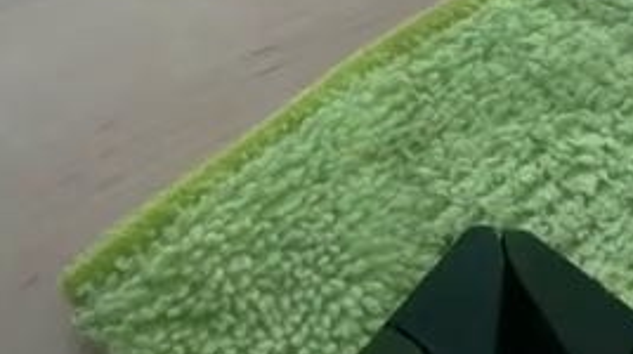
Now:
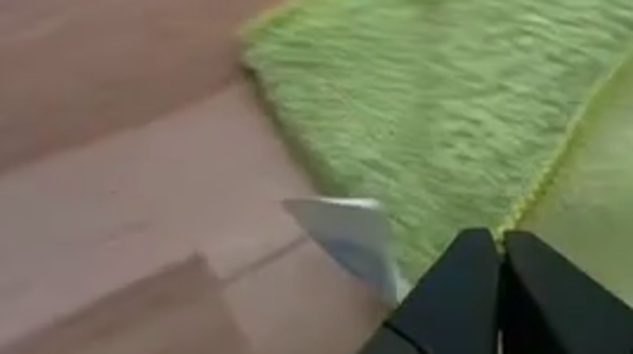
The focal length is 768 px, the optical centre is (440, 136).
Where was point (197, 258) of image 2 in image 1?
out of view
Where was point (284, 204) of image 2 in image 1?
out of view
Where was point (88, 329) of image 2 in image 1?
out of view
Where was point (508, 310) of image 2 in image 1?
on the gripper
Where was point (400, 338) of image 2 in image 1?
on the gripper
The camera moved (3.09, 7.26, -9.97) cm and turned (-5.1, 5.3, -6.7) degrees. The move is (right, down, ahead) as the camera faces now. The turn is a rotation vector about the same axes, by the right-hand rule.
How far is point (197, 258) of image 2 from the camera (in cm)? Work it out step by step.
Match in image 1: out of view, so can't triangulate
Depth by eye ≈ 16.2 cm
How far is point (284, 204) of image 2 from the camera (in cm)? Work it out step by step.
Match in image 1: out of view, so can't triangulate
Depth by eye ≈ 17.1 cm
